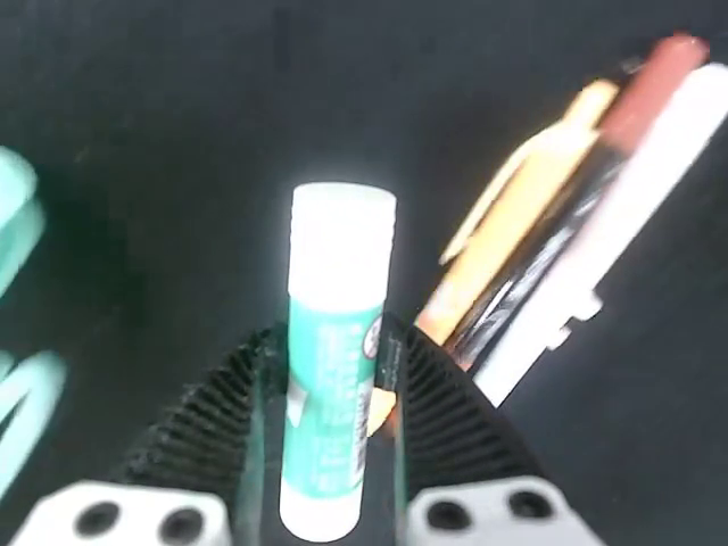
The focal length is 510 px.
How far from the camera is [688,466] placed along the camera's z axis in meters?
0.19

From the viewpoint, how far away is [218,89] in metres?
0.14

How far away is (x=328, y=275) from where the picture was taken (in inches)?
4.55

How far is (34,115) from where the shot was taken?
137mm

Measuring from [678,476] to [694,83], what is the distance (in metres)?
0.15

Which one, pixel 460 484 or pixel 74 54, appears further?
pixel 74 54

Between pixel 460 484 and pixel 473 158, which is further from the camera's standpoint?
pixel 473 158

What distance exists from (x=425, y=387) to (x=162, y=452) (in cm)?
5.2

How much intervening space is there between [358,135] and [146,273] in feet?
0.27

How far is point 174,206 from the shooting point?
0.493 feet

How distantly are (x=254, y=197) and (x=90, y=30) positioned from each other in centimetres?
5.5

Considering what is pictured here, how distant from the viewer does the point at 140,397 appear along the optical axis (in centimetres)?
19.3

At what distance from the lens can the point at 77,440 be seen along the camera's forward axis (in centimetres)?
20.7

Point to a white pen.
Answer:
[580,239]

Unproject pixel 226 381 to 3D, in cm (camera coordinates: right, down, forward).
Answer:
(-3.1, 2.3, 10.9)

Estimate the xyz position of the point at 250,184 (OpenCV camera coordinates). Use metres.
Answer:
(-0.035, -0.025, 0.146)

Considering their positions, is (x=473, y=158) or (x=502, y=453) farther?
(x=473, y=158)

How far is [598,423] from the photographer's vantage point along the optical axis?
185mm
